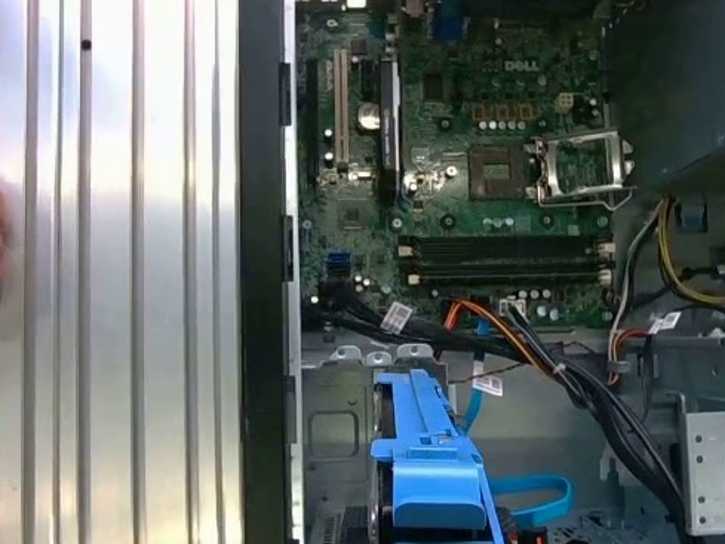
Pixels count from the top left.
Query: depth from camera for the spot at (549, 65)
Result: The estimated depth of the spot at (549, 65) from the camera is 45.9 centimetres.
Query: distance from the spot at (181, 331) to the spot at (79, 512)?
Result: From the spot at (181, 331) to the spot at (79, 512) it is 15.2 centimetres.
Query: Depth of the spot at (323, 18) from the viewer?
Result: In camera coordinates, the spot at (323, 18) has a depth of 46.1 centimetres.
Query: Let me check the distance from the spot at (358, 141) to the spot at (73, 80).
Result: A straight line from the spot at (358, 141) to the spot at (73, 80) would be 22.9 centimetres long.
